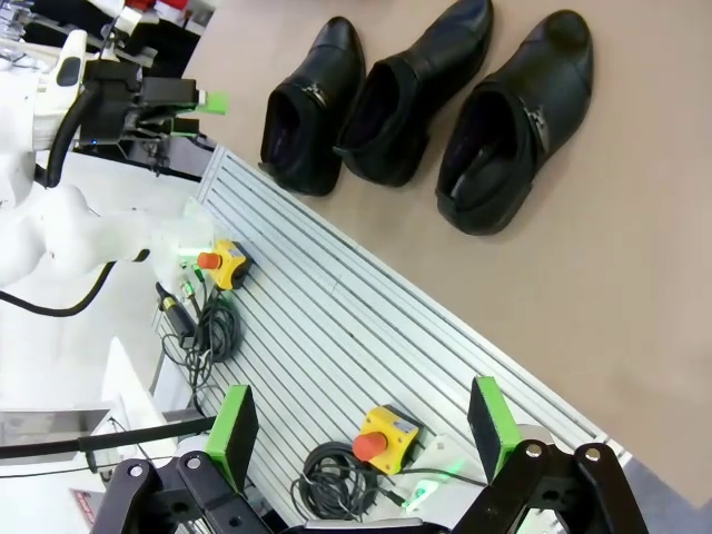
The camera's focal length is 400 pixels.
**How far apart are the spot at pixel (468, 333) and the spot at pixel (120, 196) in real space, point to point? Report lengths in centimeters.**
99.9 centimeters.

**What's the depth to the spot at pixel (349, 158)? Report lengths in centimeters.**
40.7 centimeters.

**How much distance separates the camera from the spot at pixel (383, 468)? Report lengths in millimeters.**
542 millimeters.

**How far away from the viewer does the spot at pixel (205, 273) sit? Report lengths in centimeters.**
88.7 centimeters.

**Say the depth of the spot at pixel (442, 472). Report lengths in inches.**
20.9 inches.

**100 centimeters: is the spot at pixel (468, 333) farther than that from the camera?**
No.

